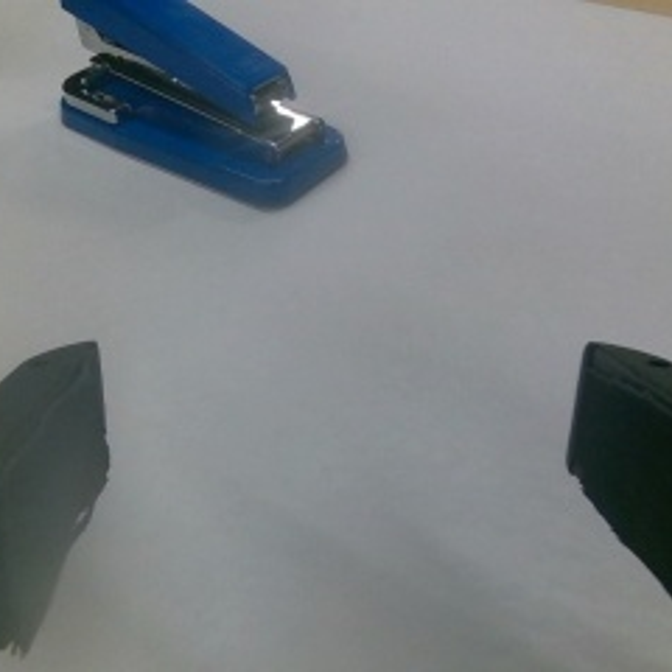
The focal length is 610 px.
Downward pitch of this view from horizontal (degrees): 47
